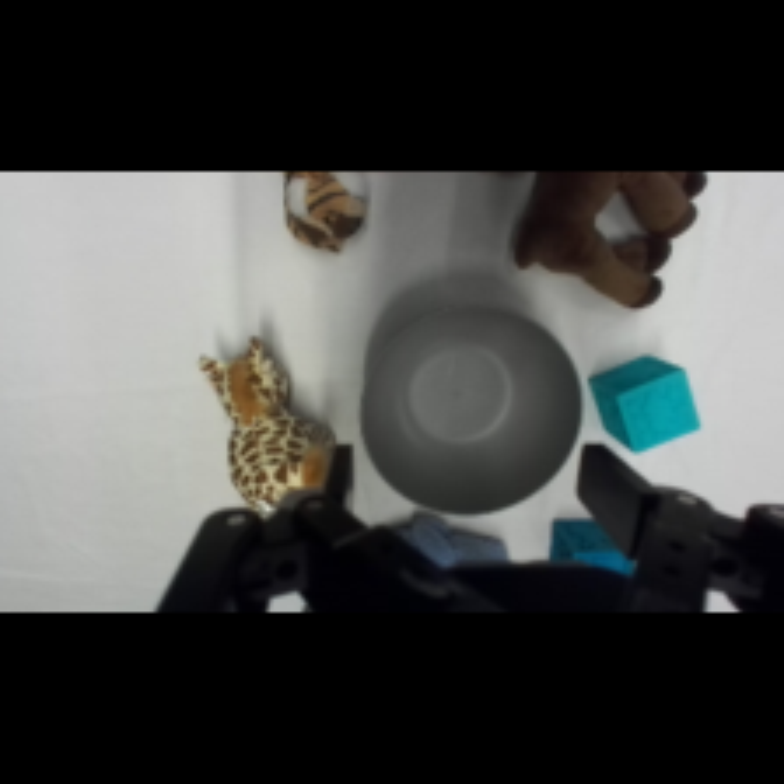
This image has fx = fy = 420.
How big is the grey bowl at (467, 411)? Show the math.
True size ≈ 17.7 cm
Edges: (365, 411), (579, 411)
Size in pixels = 579 − 365 = 214 px
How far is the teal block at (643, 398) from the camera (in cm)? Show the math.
True size ≈ 6.7 cm
Edges: (631, 366), (661, 441)
Size in pixels = √((661 − 631)² + (441 − 366)²) = 81 px
Distance from the camera = focal length × true size ÷ size in pixels = 420 × 6.7 ÷ 81 = 34.7 cm
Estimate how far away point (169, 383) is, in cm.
39.6
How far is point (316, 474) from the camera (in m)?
0.34
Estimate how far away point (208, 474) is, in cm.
42.3
